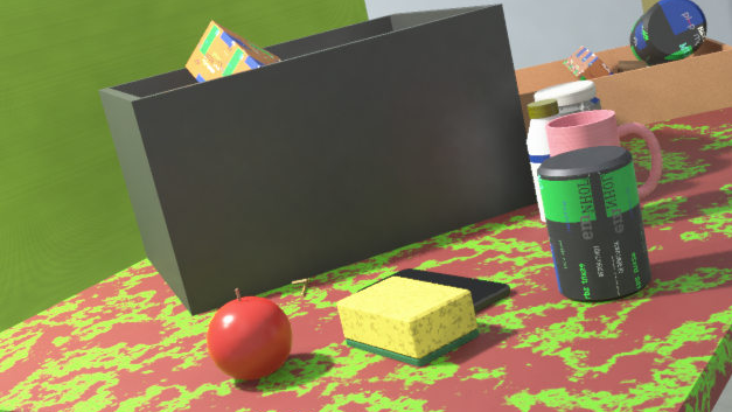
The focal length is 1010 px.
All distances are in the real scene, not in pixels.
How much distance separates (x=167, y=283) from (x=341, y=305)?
0.38 m

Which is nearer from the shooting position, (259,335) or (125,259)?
(259,335)

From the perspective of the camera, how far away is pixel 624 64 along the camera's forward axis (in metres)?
1.45

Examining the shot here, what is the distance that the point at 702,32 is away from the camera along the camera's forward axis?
1.38 m

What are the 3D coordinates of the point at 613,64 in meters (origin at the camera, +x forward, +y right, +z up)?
(1.612, 0.391, 0.223)

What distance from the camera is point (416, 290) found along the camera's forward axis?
80.3 cm

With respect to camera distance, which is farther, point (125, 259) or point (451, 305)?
point (125, 259)

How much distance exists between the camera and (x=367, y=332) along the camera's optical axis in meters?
0.79

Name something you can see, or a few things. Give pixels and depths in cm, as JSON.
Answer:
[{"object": "jar", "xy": [668, 32], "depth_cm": 138.5}, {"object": "can", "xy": [594, 223], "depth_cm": 77.7}, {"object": "sponge", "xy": [409, 320], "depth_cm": 74.4}]

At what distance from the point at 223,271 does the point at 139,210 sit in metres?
0.23

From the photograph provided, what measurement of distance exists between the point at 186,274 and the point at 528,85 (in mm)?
816

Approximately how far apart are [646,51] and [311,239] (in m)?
0.64

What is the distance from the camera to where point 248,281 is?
3.327 ft

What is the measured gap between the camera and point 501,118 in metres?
1.09

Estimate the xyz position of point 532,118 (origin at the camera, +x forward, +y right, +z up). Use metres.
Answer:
(1.018, 0.167, 0.088)

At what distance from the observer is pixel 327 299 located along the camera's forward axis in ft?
3.14

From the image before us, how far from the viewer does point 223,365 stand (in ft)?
2.56
